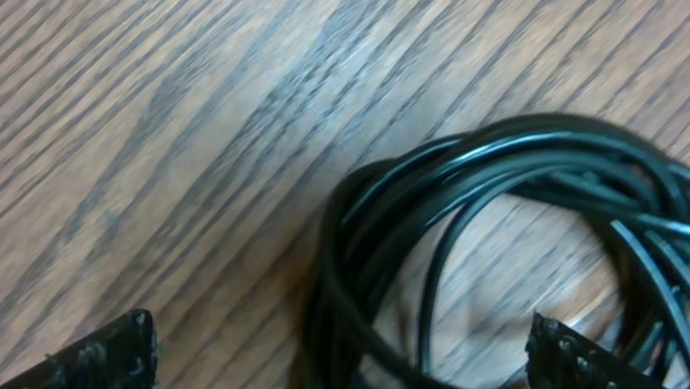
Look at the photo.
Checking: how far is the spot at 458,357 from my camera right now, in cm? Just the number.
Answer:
13.6
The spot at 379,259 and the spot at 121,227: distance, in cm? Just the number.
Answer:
7.6
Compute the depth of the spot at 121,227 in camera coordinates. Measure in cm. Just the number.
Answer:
13.4
